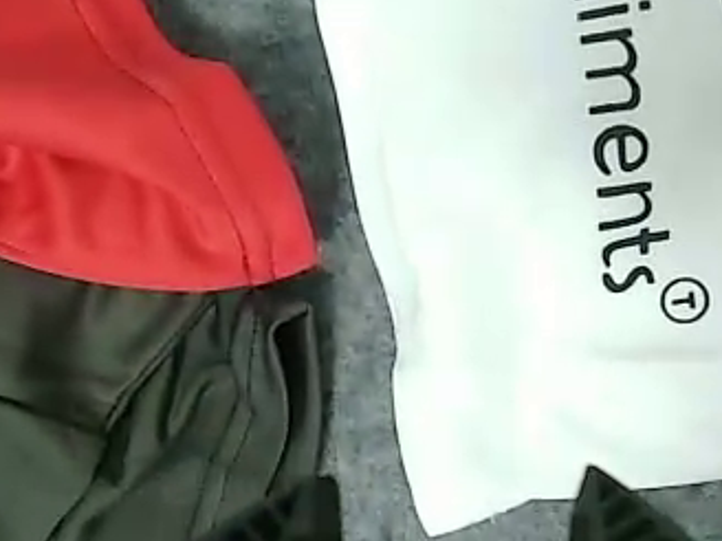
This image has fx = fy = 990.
The crumpled red shirt at (29, 117) and the surface at (619, 502): distance?
Options: 0.264 m | 0.425 m | 0.164 m
0.164 m
Of the surface at (278, 392) and the surface at (619, 502), which lies nearer to the camera?
Options: the surface at (278, 392) | the surface at (619, 502)
the surface at (619, 502)
From the camera, how far is the surface at (553, 275)?
Options: 0.466 m | 1.474 m | 0.262 m | 0.828 m
0.262 m
distance camera the surface at (45, 361)
Options: 0.084 m | 0.146 m | 0.254 m | 0.048 m
0.254 m
Estimate how far the surface at (45, 361) lies from the surface at (64, 205) in the physical scene.
Options: 0.058 m | 0.116 m | 0.082 m | 0.041 m
0.041 m
